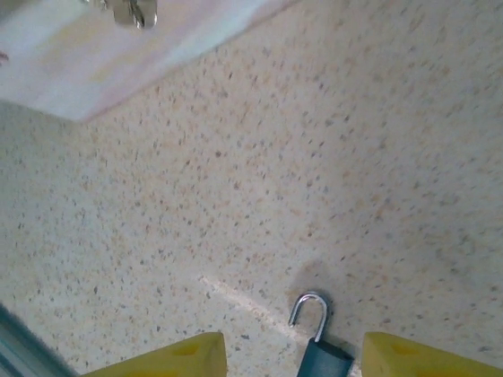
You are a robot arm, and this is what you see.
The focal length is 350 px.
Measure how far the padlock at <325, 363> is from the gripper's fingertips.
A: 20.1 centimeters B: 9.3 centimeters
Answer: B
